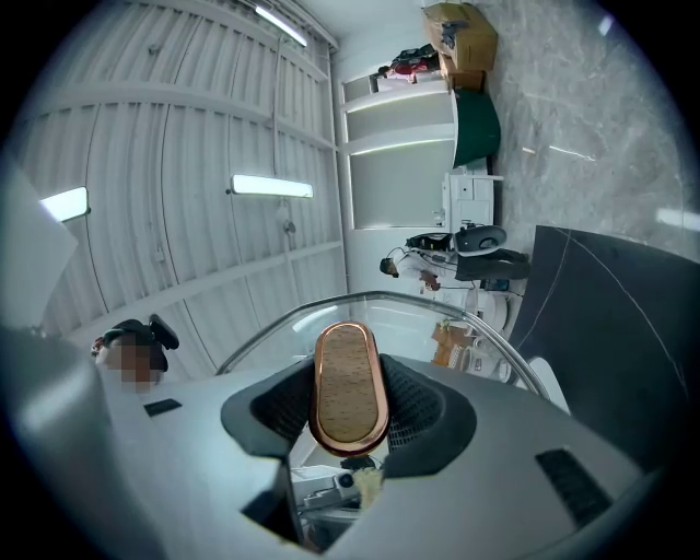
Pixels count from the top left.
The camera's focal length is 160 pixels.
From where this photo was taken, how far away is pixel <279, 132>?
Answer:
It's roughly 1.88m from the lens.
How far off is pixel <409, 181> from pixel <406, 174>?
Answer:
0.14m
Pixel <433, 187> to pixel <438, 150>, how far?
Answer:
The distance is about 0.67m.
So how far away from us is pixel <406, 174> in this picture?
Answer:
Its depth is about 2.58m.
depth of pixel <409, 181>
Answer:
It's about 2.59m away.
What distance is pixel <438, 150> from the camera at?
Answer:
2.20m or so.
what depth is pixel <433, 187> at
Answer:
Roughly 2.43m from the viewpoint.
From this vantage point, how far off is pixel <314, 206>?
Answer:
About 2.76m from the camera.
